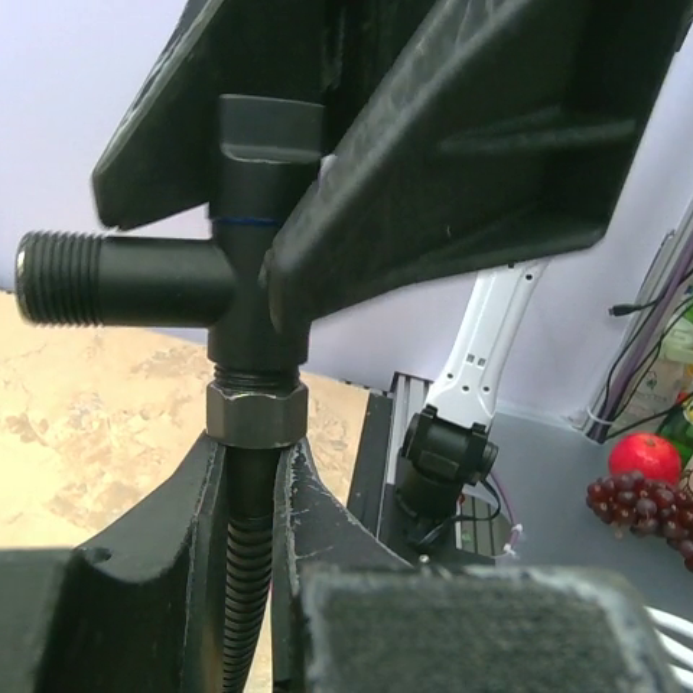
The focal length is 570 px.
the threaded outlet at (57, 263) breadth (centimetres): 1.6
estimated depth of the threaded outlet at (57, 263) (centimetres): 11.2
